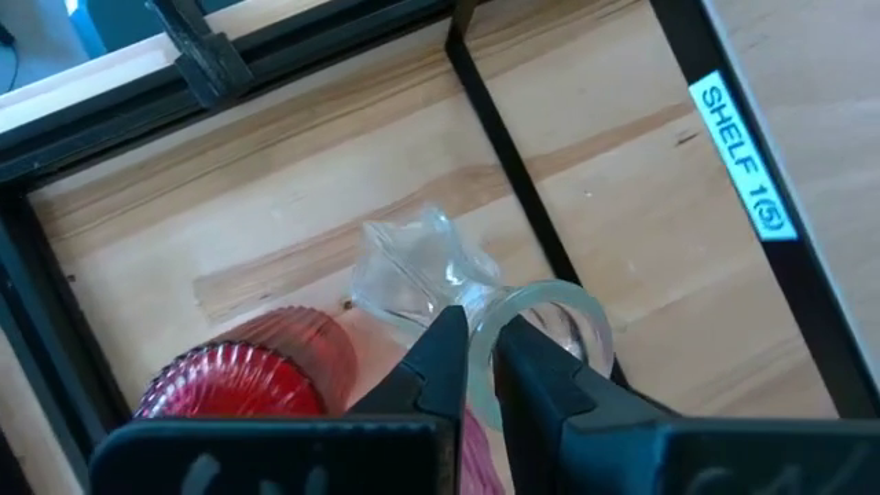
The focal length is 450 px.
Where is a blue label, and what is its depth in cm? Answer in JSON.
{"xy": [752, 183], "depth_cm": 9.0}
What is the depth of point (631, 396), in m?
0.065
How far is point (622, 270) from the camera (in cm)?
23.5
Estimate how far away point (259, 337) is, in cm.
14.3
